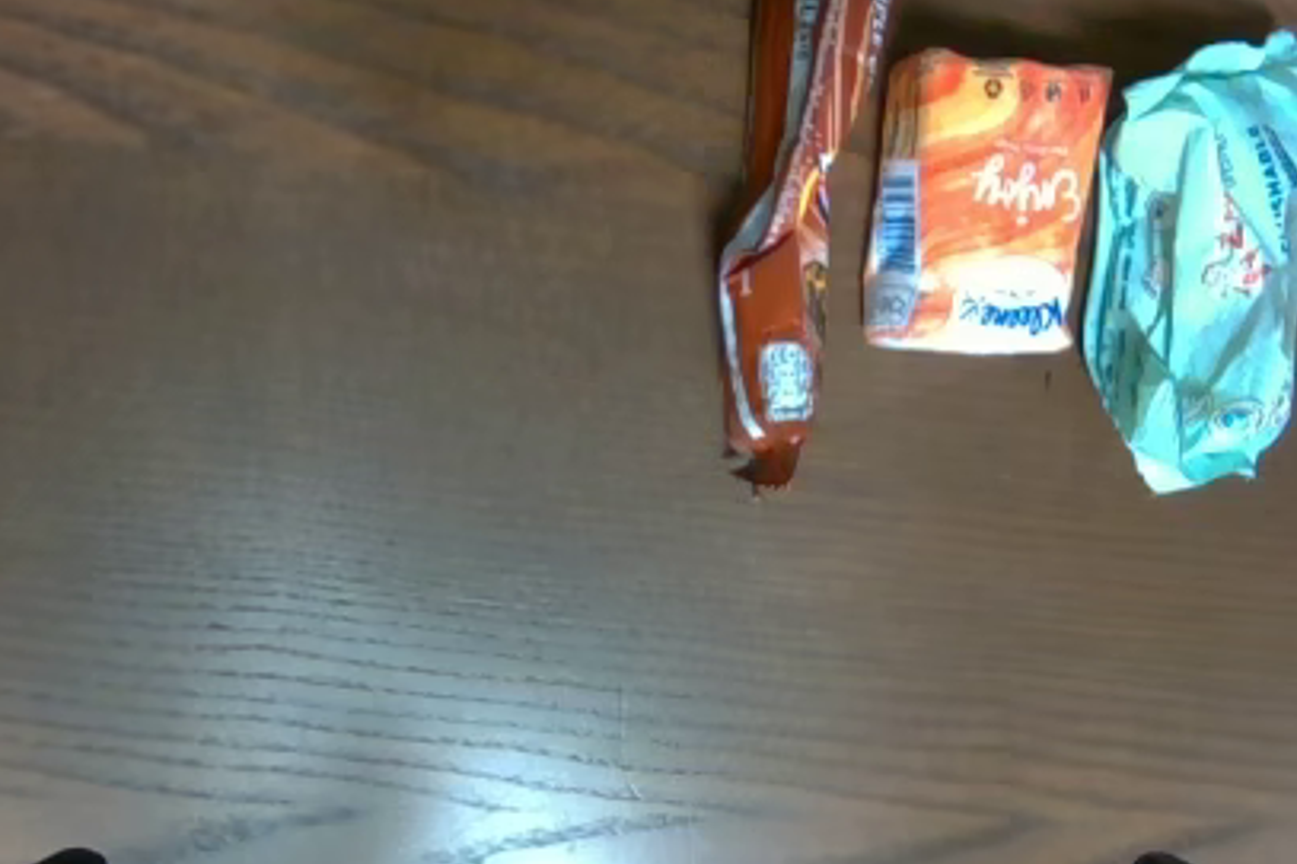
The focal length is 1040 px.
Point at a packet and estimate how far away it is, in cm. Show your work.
Location: (995, 122)
Edges: (968, 352), (1002, 61)
Span in the image = sqrt((1002 - 968)^2 + (352 - 61)^2) = 293 px
Actual span ≈ 7.2 cm
Depth = focal length * actual span / span in the image = 1040 * 7.2 / 293 = 25.6 cm
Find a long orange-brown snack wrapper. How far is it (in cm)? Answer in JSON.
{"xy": [775, 377], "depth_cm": 25.4}
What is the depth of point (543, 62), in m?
0.269
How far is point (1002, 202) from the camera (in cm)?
26.1
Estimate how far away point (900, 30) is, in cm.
27.9
